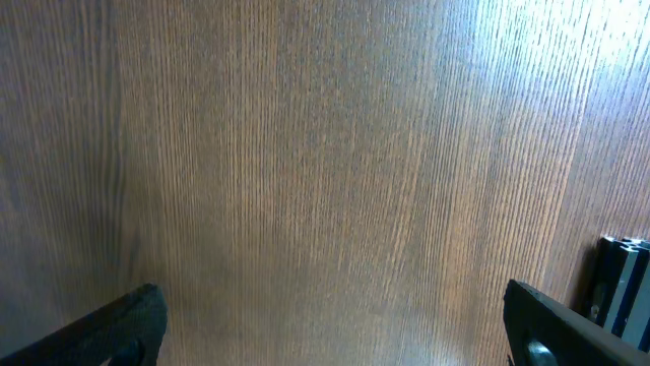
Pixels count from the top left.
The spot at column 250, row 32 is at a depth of 0.20 m.
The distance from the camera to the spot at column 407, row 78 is 0.20 m.
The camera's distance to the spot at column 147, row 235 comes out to 0.24 m.
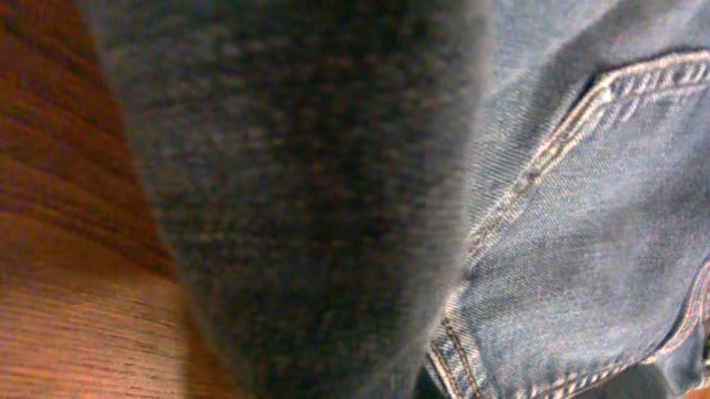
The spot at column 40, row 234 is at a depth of 0.07 m.
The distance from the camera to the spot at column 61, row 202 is 0.07 m.
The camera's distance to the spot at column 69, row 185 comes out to 0.07 m.
